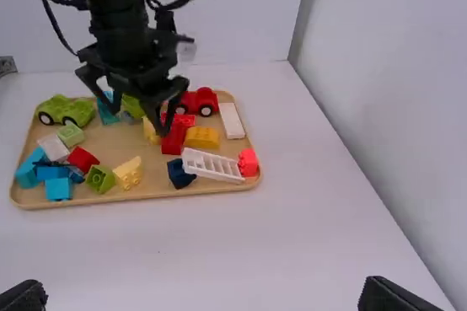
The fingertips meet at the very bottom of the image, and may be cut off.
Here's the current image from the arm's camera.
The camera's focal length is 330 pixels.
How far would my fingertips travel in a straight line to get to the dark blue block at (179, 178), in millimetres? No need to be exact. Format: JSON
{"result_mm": 395}
